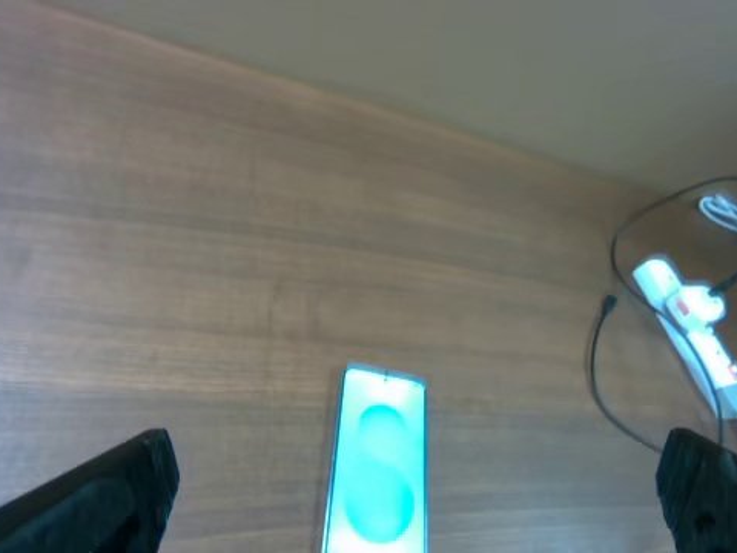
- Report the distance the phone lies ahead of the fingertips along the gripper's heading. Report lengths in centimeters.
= 17.3
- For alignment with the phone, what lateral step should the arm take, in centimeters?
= left by 3.0
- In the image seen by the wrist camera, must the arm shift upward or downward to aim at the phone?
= down
